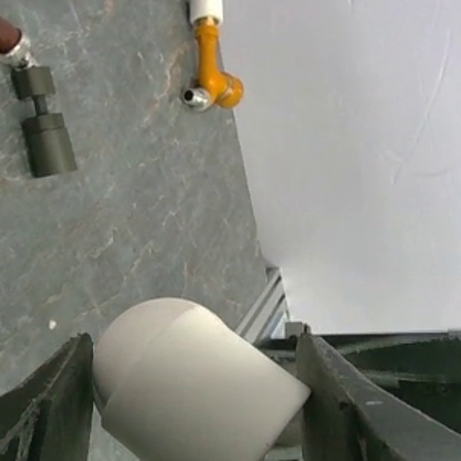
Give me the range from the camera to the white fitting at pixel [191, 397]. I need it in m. 0.115 m
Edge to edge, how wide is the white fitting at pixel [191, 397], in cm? 3.2 cm
